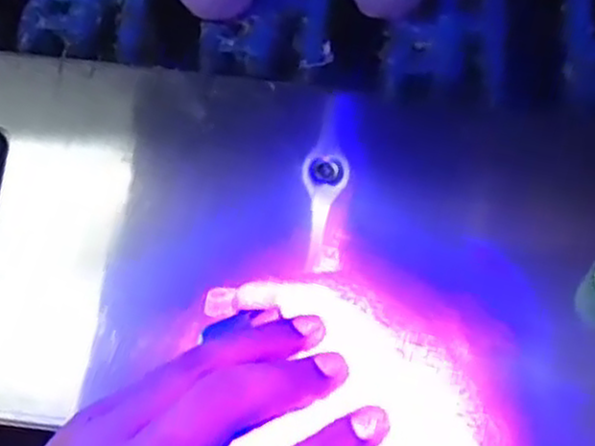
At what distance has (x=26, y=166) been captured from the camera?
0.502 meters

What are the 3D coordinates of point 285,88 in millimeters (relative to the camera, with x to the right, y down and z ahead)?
(-8, -94, 519)

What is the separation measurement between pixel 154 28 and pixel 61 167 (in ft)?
0.491

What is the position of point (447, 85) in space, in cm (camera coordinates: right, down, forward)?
(11.5, -10.5, 56.7)

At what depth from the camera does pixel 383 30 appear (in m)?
0.583

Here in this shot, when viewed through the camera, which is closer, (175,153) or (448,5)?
(175,153)

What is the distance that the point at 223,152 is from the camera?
0.507 m

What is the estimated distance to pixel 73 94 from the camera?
51.2 cm

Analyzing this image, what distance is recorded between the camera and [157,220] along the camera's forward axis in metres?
0.501

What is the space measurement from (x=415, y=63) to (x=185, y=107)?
0.180 m

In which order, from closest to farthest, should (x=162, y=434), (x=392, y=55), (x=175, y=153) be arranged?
(x=162, y=434), (x=175, y=153), (x=392, y=55)

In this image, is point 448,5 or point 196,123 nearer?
point 196,123

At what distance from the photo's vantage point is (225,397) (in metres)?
0.244

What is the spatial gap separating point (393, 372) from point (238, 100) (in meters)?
0.214

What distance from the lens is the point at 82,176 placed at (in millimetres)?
505

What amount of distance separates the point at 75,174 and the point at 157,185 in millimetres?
56

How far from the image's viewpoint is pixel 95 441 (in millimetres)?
249

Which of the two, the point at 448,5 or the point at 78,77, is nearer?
the point at 78,77

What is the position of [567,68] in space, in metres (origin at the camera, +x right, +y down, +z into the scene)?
(0.209, -0.119, 0.572)

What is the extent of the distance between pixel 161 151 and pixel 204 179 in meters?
0.035

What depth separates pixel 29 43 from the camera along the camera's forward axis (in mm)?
568

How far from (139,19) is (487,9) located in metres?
0.276

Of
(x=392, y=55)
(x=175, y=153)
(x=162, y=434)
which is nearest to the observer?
(x=162, y=434)
